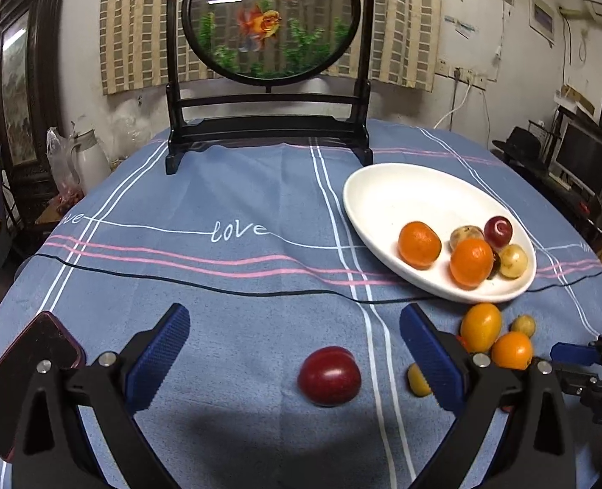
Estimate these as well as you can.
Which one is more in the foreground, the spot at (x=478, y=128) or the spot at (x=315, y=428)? The spot at (x=315, y=428), I think.
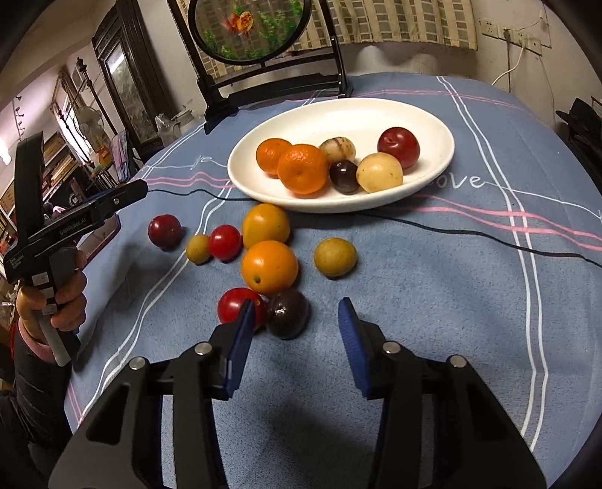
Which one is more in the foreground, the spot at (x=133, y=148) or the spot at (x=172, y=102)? The spot at (x=172, y=102), I think.
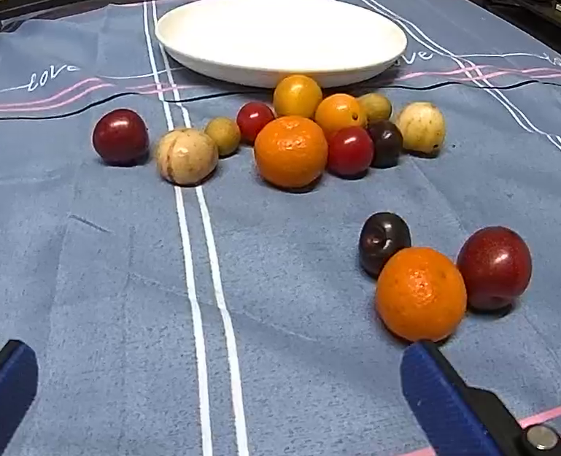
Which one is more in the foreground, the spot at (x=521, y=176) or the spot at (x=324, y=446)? The spot at (x=324, y=446), I think.
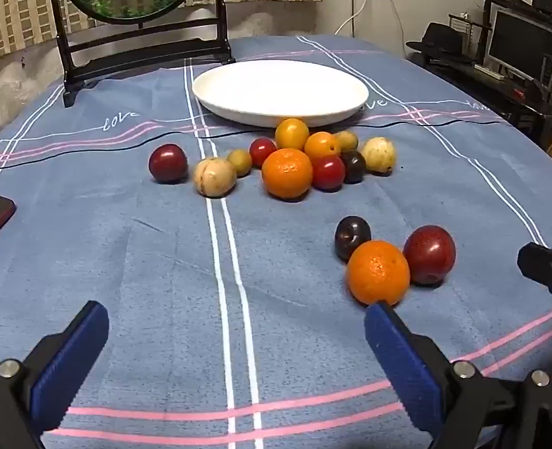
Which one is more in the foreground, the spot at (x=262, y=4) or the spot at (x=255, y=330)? The spot at (x=255, y=330), I think.
